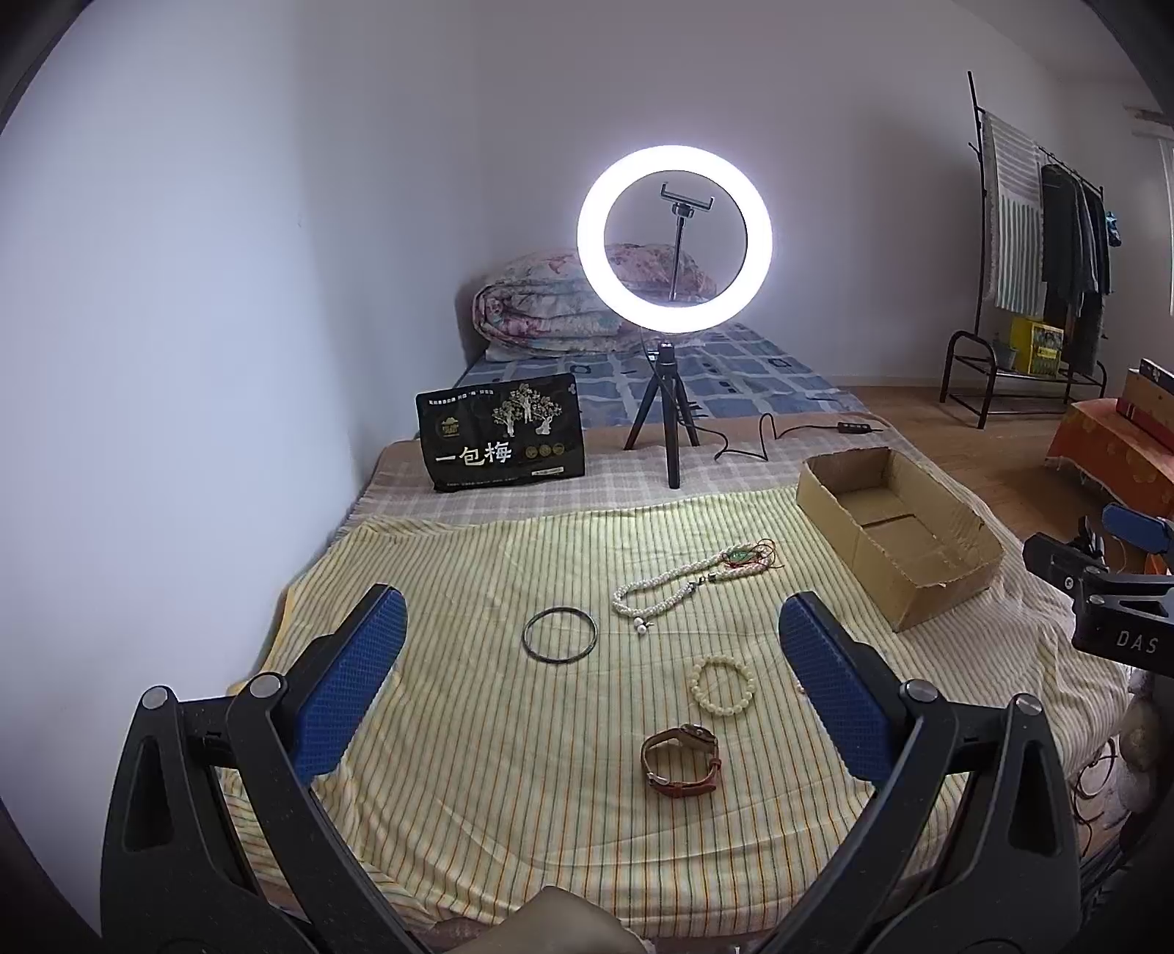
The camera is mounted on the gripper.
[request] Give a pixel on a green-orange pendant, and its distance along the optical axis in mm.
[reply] (749, 556), 483mm
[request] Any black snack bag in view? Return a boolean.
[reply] true
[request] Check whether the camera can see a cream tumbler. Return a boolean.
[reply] false
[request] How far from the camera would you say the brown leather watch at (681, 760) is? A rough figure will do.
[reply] I'd estimate 286mm.
